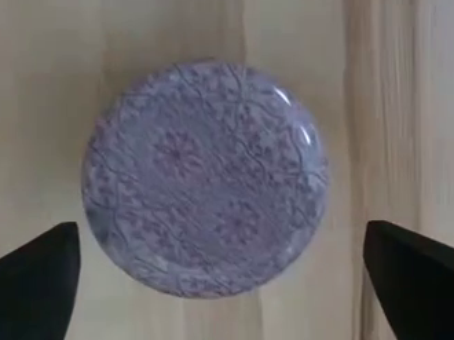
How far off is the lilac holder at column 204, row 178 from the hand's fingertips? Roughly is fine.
roughly 2 cm
